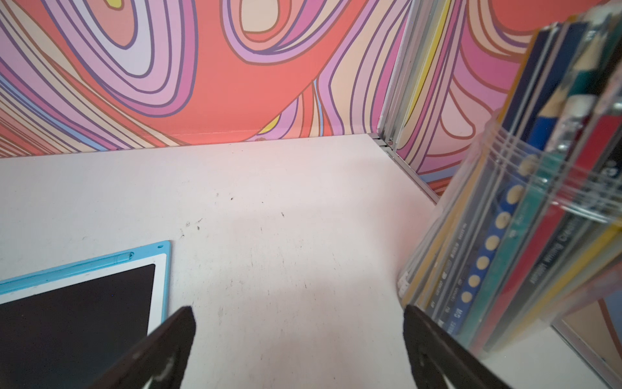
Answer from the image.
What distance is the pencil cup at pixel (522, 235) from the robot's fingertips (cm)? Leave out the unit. 11.3
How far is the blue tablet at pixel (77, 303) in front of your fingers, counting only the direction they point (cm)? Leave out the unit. 5.9
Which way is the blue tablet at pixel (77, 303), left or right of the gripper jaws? left
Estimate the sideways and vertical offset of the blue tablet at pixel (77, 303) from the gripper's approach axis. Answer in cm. left by 18.9, down by 6.7
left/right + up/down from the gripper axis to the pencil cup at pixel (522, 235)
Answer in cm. right by 10.8, up by 2.2
